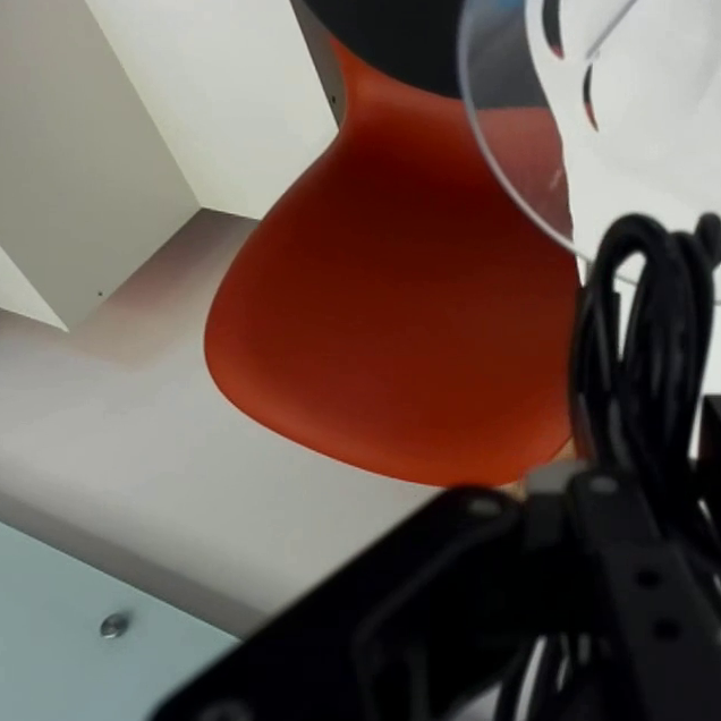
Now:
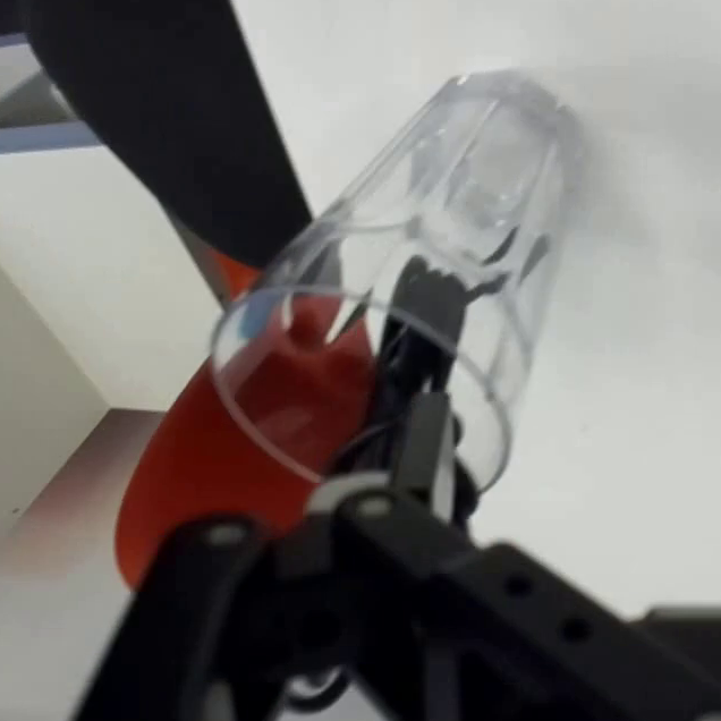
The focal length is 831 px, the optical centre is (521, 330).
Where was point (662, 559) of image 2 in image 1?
out of view
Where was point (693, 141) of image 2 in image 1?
out of view
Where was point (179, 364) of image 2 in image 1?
[282, 167]
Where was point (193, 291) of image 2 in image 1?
[306, 91]
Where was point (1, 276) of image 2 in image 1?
[106, 44]
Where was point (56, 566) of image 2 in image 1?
[135, 356]
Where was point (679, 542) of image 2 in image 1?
out of view
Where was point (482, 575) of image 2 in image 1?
on the gripper
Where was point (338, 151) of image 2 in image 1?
out of view
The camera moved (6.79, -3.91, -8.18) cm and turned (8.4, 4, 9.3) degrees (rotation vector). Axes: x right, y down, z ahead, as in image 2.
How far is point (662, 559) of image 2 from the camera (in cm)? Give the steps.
Same point in image 1: out of view, so can't triangulate
Depth by eye ≈ 51.9 cm
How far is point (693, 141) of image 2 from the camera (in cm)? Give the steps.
Same point in image 1: out of view, so can't triangulate
Depth by eye ≈ 32.4 cm
